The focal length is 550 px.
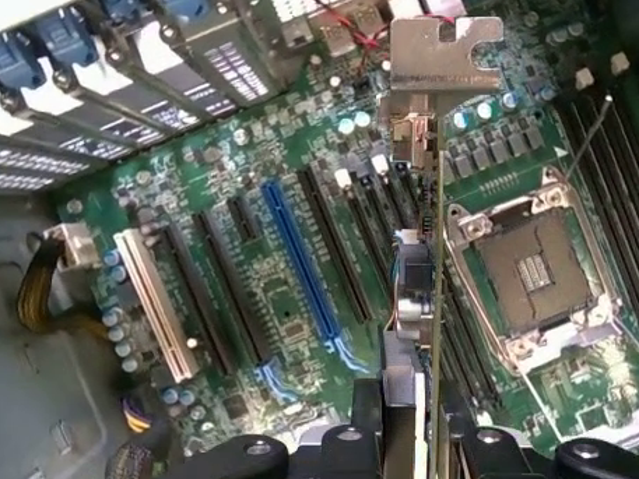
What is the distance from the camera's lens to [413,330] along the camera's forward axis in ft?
0.498

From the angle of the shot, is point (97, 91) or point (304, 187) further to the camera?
point (304, 187)

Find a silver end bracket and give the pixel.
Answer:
(446, 52)

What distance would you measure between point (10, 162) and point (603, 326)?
300 mm

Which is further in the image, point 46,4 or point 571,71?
point 571,71

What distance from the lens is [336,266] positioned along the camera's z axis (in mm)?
296

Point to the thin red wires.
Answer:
(362, 39)

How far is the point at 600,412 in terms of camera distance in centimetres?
29.5

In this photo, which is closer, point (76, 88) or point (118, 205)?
point (76, 88)

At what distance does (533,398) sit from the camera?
0.298 metres

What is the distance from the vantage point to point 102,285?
0.317 m

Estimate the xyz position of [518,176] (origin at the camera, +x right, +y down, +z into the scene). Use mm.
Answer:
(109, -35, 294)

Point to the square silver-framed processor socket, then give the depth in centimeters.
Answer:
(534, 273), 29.4 centimeters

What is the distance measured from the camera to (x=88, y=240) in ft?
0.998

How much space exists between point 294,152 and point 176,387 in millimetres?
146

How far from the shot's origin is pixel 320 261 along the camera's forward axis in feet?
1.000

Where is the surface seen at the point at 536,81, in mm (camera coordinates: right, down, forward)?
(117, -86, 290)

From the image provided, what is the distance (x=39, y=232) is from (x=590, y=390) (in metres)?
0.315

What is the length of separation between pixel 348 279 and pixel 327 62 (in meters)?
0.119

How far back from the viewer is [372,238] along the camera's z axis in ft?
0.974
